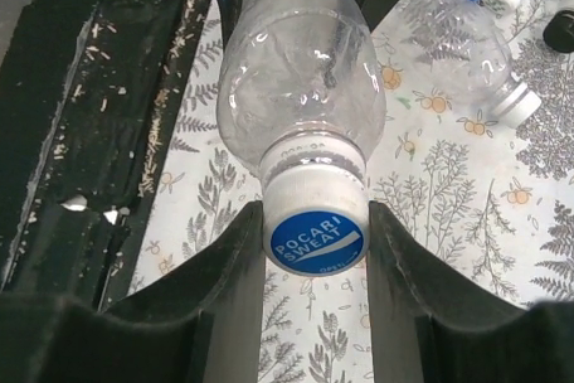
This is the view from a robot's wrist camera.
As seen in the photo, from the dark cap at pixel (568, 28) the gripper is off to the left.
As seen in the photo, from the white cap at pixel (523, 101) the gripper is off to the left.
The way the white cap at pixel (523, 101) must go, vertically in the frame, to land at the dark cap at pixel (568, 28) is up.
